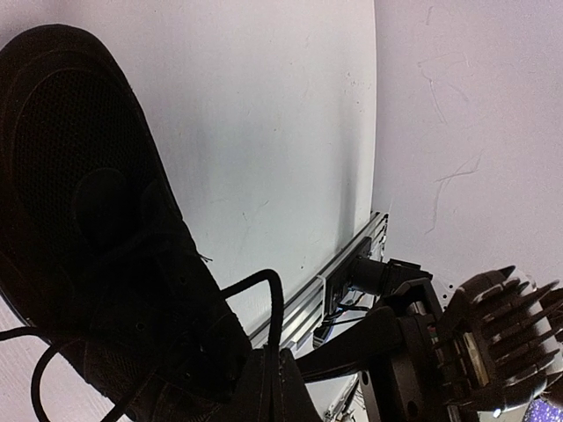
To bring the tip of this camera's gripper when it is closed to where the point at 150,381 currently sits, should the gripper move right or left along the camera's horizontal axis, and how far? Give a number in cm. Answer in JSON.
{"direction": "left", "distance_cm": 5.4}

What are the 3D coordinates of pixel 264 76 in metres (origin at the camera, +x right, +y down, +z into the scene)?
(-0.009, -0.123, 0.266)

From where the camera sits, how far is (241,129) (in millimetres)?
255

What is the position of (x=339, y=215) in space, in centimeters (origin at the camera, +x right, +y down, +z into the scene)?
(10.6, 1.7, 48.0)

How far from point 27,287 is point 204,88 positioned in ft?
0.589

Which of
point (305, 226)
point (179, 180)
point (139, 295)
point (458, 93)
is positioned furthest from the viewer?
point (458, 93)

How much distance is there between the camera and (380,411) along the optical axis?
13.0 cm

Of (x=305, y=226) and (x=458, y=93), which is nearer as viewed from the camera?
(x=305, y=226)

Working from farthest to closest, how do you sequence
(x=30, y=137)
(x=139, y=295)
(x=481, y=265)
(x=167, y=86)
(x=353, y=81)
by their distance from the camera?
1. (x=481, y=265)
2. (x=353, y=81)
3. (x=167, y=86)
4. (x=139, y=295)
5. (x=30, y=137)

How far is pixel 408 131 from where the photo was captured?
57.5 centimetres

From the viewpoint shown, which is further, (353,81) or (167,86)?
(353,81)

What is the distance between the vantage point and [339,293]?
493mm

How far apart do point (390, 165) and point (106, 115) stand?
61.4cm

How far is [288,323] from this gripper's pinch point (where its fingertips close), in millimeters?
301

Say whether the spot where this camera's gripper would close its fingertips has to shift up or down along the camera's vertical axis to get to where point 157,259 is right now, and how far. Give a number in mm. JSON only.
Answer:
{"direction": "up", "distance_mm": 30}

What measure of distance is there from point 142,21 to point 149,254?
0.490ft

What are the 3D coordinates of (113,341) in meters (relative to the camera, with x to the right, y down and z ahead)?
(-0.065, 0.055, 0.102)

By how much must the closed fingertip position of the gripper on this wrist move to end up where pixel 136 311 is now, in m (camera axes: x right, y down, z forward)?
(-0.055, -0.009, 0.012)

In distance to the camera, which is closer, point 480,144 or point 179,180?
point 179,180

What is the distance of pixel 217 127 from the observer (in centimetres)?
23.2

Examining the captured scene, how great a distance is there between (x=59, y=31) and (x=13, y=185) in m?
0.059

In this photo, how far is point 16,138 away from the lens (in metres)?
0.074

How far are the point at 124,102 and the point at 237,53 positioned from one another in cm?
15.8

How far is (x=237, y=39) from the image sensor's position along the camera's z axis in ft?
0.750

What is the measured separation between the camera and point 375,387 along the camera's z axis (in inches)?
5.45

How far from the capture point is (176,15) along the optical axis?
0.175m

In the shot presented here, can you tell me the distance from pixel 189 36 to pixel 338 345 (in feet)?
0.712
